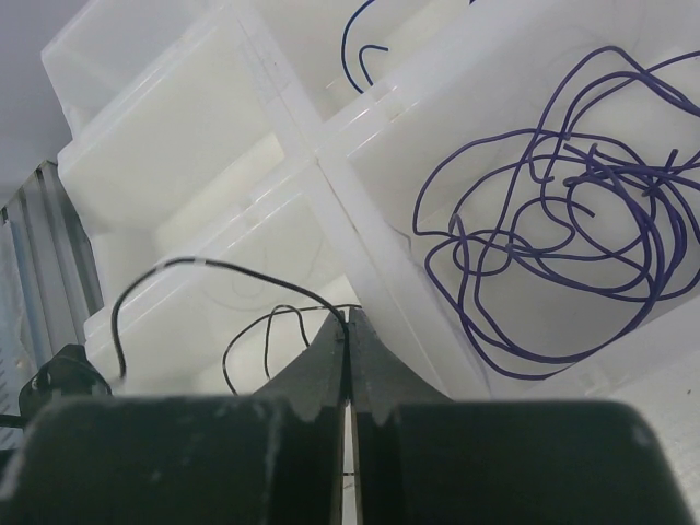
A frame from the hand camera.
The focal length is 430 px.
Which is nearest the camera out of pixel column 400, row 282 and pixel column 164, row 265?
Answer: pixel column 400, row 282
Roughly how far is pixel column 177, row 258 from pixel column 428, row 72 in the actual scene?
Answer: 5.1 inches
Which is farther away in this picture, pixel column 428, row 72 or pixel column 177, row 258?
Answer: pixel column 177, row 258
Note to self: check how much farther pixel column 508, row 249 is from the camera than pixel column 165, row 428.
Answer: 6.4 inches
